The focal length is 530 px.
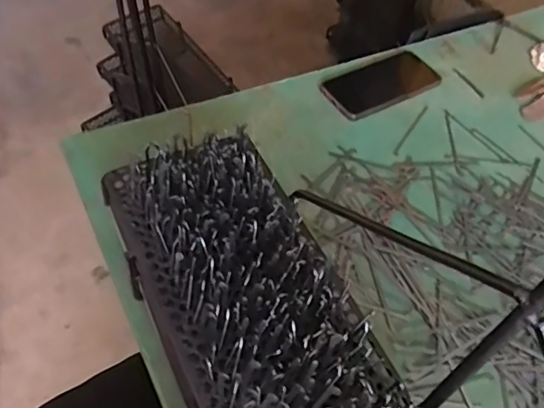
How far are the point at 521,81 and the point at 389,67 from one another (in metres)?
0.20

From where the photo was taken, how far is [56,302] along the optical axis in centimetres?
119.3

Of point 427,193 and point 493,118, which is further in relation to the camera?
point 493,118

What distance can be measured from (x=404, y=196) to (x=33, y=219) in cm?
112.8

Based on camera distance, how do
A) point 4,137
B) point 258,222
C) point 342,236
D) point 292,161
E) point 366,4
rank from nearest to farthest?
point 258,222 → point 342,236 → point 292,161 → point 4,137 → point 366,4

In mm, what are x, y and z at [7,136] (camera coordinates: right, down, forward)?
(-715, -184, 1447)

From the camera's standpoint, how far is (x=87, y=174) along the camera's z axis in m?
0.58

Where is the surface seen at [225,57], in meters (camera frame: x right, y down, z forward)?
(-0.162, -0.516, 1.883)

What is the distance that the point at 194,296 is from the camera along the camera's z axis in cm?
40.9

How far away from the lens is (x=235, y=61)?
189.6 cm

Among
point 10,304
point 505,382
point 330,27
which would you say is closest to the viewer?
point 505,382

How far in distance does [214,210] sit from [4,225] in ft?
3.87

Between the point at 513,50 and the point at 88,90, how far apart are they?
3.850 ft

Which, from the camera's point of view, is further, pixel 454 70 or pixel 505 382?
pixel 454 70

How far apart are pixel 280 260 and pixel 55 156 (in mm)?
1217

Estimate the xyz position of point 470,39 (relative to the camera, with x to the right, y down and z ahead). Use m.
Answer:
(0.306, -0.254, 0.825)

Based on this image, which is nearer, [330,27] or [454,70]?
[454,70]

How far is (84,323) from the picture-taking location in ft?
3.76

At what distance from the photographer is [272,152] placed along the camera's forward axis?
65.1 cm

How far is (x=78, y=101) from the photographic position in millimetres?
1581

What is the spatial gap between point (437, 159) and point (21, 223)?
1.15 metres

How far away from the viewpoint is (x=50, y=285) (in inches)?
48.02

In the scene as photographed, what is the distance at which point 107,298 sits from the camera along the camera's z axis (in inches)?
46.25
